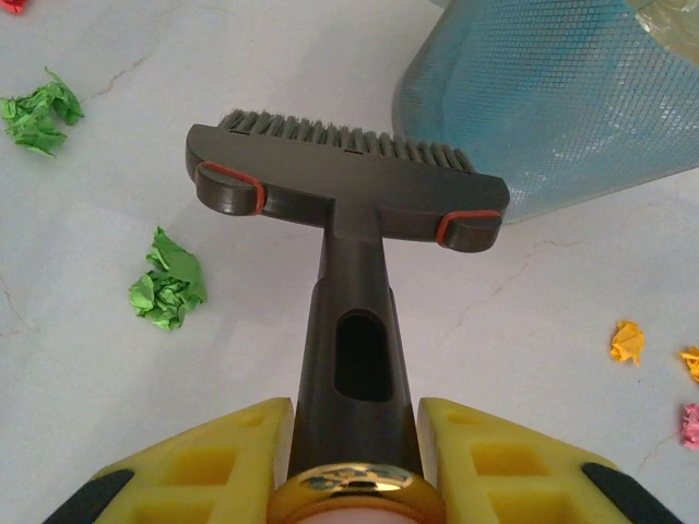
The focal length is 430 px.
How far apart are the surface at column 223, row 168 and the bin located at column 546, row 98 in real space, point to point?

0.212 meters

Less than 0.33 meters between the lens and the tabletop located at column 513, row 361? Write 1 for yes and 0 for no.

0

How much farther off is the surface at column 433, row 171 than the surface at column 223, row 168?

0.033 meters

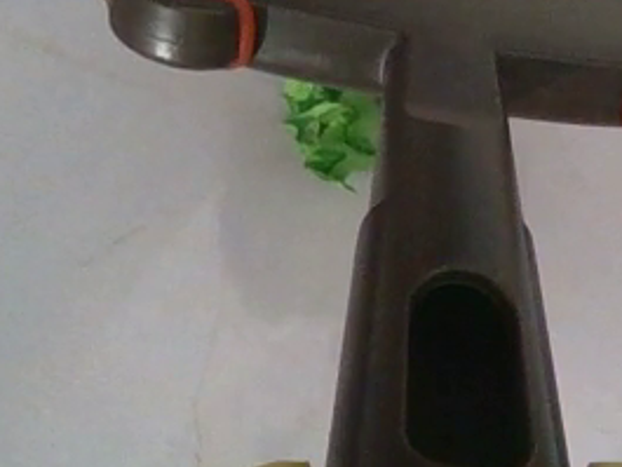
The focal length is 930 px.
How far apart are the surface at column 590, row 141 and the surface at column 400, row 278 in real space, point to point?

0.257 meters

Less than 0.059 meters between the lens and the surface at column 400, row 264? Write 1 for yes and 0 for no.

0

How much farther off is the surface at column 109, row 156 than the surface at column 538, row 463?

0.256 meters

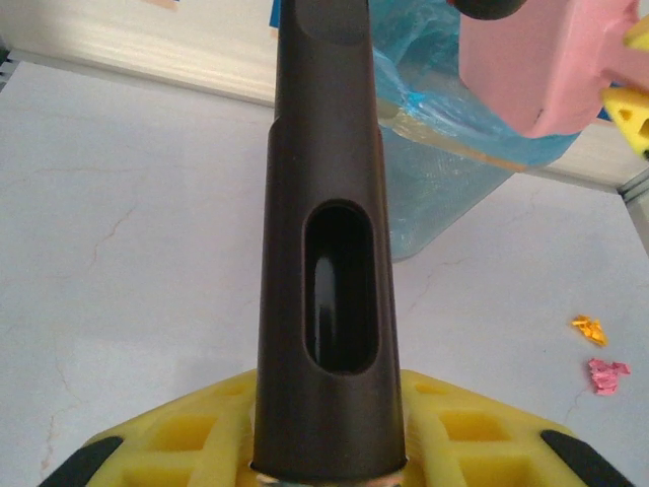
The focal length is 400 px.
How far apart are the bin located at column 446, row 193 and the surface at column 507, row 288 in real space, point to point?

0.287 meters

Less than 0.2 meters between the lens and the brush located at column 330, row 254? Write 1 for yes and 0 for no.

1

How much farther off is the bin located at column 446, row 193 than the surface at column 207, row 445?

0.344 meters

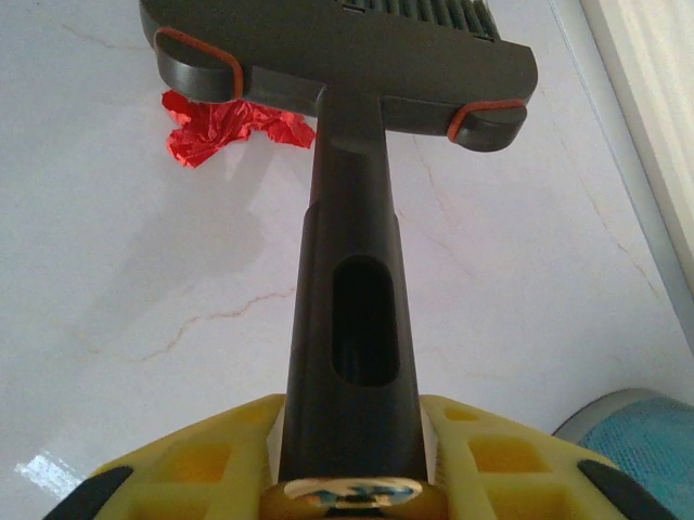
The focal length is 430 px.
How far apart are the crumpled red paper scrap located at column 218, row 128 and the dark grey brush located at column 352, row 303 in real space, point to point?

0.140 meters

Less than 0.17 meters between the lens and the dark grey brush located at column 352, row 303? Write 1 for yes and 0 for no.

1

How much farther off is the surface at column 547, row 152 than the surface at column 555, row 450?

0.209 meters

